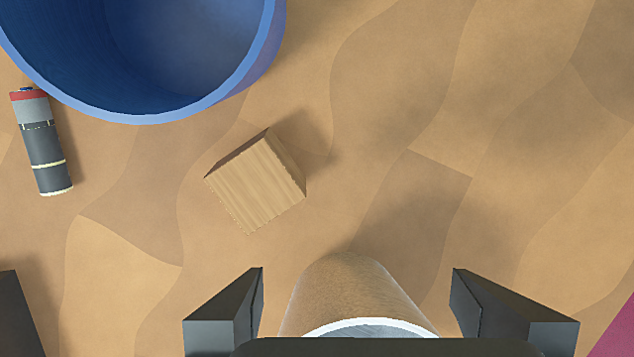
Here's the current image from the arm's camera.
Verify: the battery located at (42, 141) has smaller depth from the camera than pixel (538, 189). yes
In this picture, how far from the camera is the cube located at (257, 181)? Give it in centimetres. It's roughly 18.1 centimetres from the lens.
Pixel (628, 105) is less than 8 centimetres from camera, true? no
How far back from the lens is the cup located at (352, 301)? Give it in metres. The camera is 0.162 metres from the cup located at (352, 301).
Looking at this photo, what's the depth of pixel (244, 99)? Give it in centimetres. Somewhere near 20.4 centimetres.
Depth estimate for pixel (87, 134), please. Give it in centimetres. Close to 20.6 centimetres.
